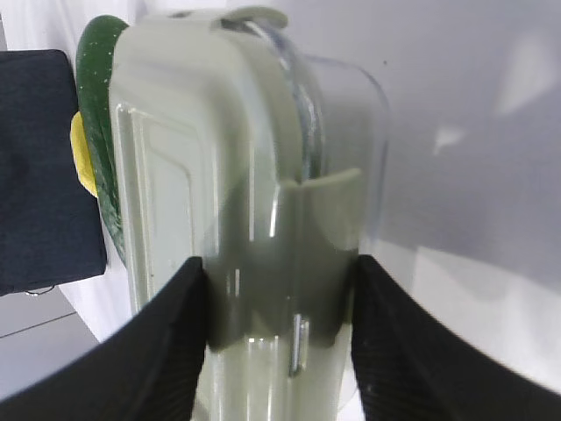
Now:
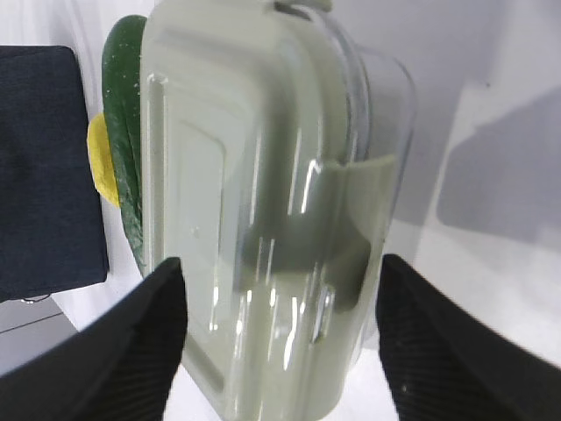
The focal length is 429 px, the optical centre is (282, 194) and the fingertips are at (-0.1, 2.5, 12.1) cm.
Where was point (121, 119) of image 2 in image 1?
[93, 113]
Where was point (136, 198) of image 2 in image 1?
[111, 187]
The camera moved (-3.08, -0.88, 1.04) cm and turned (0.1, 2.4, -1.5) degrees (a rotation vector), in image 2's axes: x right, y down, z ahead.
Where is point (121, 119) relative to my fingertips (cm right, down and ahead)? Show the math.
In image 1: (93, 113)
Lens distortion: small
Corrected for the turn = (93, 113) rotated by (-0.1, -2.4, 1.5) degrees = (73, 107)
Disparity in x = 73 - 121 = -48 px
Pixels from centre = 73 - 282 = -209 px
Depth = (focal length · move right - pixels from centre · move ahead) / disparity = (429 · (-3.08) - (-209) · 1.04) / (-48) = (-1321.32 - (-217.36)) / (-48) = -1103.96 / (-48) = 23.0 cm
Right of the camera = (x - centre x) · depth / focal length = (121 - 282) · 23.0 / 429 = -8.6 cm
Down from the camera = (y - centre y) · depth / focal length = (119 - 194) · 23.0 / 429 = -4.0 cm
Offset = (right, down, depth) - fingertips = (-8.6, -4.0, 23.0) - (-0.1, 2.5, 12.1) = (-8.5, -6.5, 10.9) cm
Would the fingertips close on that exact spot? no
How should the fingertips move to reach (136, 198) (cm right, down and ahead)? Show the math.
In image 1: (111, 187)
Lens distortion: small
Corrected for the turn = (111, 187) rotated by (-0.1, -2.4, 1.5) degrees = (90, 183)
Disparity in x = 90 - 136 = -46 px
Pixels from centre = 90 - 282 = -192 px
Depth = (focal length · move right - pixels from centre · move ahead) / disparity = (429 · (-3.08) - (-192) · 1.04) / (-46) = (-1321.32 - (-199.68)) / (-46) = -1121.64 / (-46) = 24.4 cm
Right of the camera = (x - centre x) · depth / focal length = (136 - 282) · 24.4 / 429 = -8.3 cm
Down from the camera = (y - centre y) · depth / focal length = (198 - 194) · 24.4 / 429 = 0.2 cm
Offset = (right, down, depth) - fingertips = (-8.3, 0.2, 24.4) - (-0.1, 2.5, 12.1) = (-8.2, -2.3, 12.3) cm
Would the fingertips close on that exact spot? no
